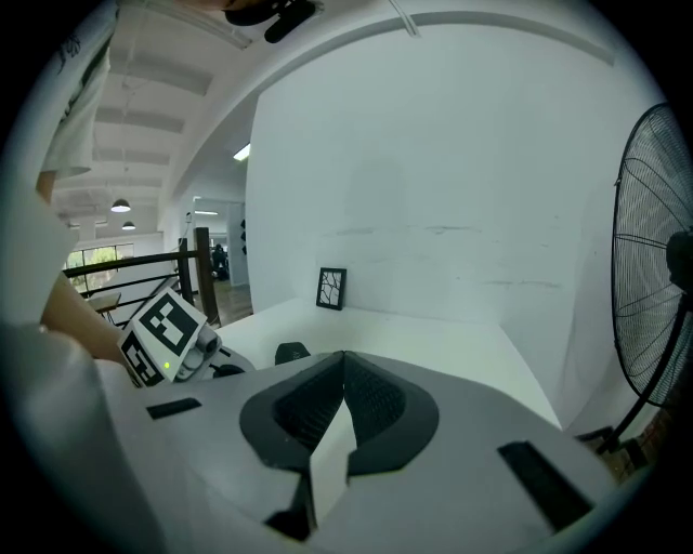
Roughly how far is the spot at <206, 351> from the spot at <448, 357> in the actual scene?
~42.3 cm

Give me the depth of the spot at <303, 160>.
Looks like 62.0 cm.

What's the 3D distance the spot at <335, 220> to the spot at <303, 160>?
roughly 33.1 cm

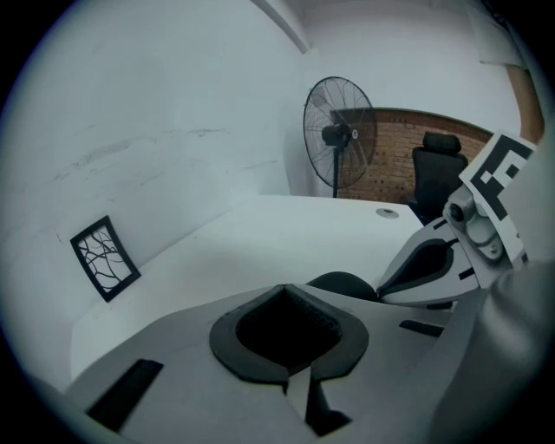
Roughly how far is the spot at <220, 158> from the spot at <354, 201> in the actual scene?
~48.6 cm

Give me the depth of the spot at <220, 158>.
Looks like 40.3 cm.

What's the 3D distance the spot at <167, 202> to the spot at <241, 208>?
roughly 24.8 cm

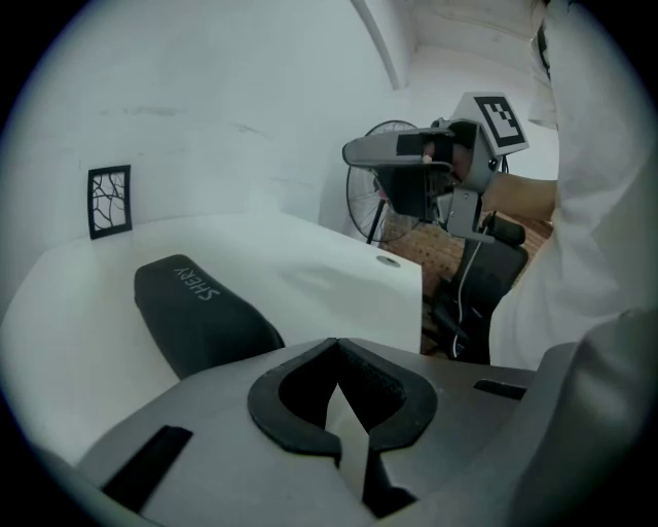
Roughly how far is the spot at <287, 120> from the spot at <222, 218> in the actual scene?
~45.3 cm

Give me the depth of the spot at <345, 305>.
Looks like 20.1 cm.

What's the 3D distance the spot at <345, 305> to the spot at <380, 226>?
roughly 106.2 cm

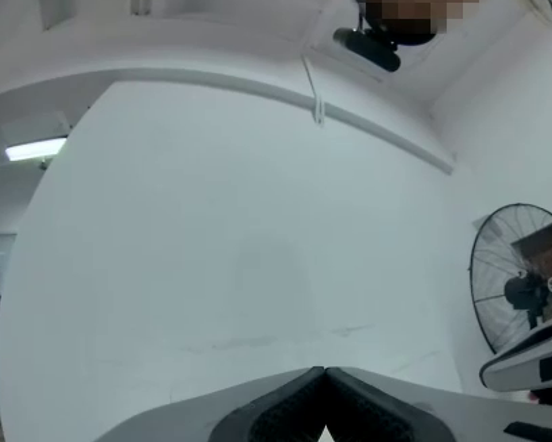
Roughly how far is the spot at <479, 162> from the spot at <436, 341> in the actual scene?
~164.5 cm

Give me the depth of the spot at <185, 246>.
Looks like 51.8 cm.

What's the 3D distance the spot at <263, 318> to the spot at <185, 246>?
roughly 26.9 cm

